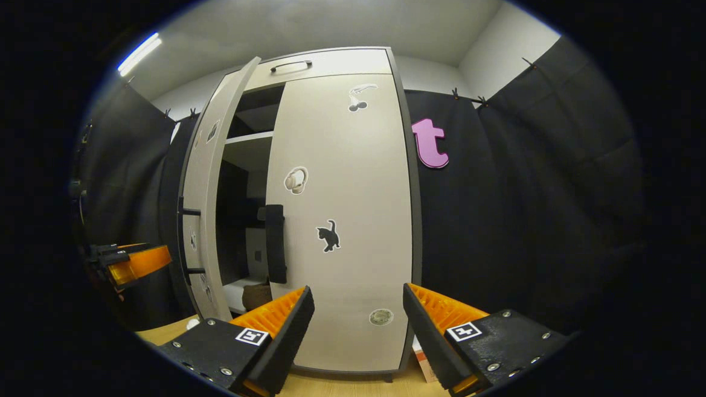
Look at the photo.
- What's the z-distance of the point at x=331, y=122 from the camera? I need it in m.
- 0.320 meters
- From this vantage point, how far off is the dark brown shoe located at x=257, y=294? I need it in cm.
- 32.4 centimeters
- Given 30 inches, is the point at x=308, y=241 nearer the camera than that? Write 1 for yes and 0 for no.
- 1
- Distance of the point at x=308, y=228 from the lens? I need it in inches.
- 11.6 inches
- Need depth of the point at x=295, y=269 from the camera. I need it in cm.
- 28.7 centimeters
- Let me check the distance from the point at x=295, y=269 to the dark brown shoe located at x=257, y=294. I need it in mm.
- 150 millimeters
